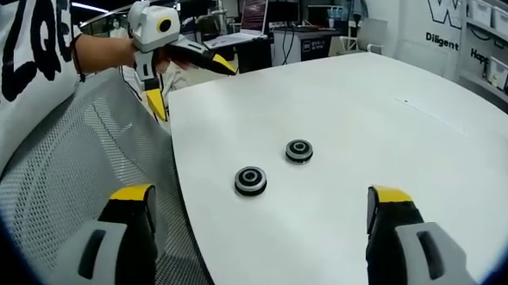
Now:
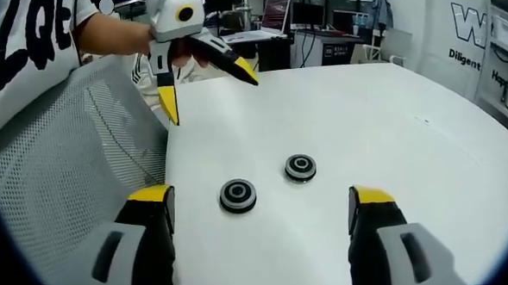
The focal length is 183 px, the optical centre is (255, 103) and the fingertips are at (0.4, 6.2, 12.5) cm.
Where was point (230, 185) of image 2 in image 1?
[243, 172]
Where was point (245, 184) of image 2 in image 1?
[255, 170]
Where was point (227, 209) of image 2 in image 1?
[241, 193]
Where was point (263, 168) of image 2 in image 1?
[265, 154]
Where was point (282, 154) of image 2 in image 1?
[280, 141]
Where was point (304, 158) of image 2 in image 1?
[302, 142]
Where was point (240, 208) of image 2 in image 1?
[254, 191]
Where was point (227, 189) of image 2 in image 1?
[240, 176]
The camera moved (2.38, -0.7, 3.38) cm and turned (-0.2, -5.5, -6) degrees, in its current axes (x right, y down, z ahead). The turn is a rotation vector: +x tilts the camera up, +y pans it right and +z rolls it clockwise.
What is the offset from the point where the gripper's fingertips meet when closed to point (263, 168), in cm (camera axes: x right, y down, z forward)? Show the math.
Match in image 1: (265, 154)
Lens distortion: small
Without the rotation = (265, 154) rotated by (0.2, 5.5, 6) degrees = (277, 155)
Shift in x = 277 − 263 = 14 px
Pixels from centre = 277 − 255 = 22 px
Depth = (focal length × move right − pixels from centre × move ahead) ÷ shift = (183 × 2.38 − 22 × 3.38) ÷ 14 = (435.54 − 74.36) ÷ 14 = 361.18 ÷ 14 = 25.8 cm
Right of the camera ≈ 1.1 cm
Down from the camera ≈ 9.7 cm
From the fingertips = (right, down, depth) − fingertips = (1.1, 9.7, 25.8) − (0.4, 6.2, 12.5) = (0.7, 3.5, 13.3) cm
Would the fingertips close on that exact spot? no
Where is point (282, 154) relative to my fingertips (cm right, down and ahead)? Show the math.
Match in image 1: (280, 141)
Lens distortion: too large to triangulate
Depth by eye ≈ 27.8 cm
Right of the camera ≈ 4.2 cm
Down from the camera ≈ 8.1 cm
From the fingertips = (right, down, depth) − fingertips = (4.2, 8.1, 27.8) − (0.4, 6.2, 12.5) = (3.8, 1.9, 15.3) cm
Would the fingertips close on that exact spot? no
